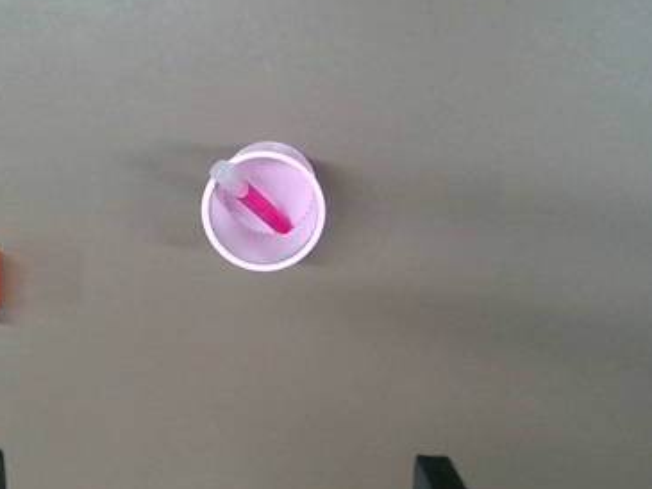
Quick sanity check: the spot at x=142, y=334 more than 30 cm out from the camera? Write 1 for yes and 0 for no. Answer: 1
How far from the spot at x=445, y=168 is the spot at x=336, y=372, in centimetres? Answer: Approx. 20.6 cm.
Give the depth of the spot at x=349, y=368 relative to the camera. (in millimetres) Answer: Approx. 637 mm.
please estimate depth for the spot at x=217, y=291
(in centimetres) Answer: Approx. 61.5 cm.
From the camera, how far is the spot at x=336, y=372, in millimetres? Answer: Approx. 638 mm.
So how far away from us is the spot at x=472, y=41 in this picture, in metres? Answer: Approx. 0.571 m.
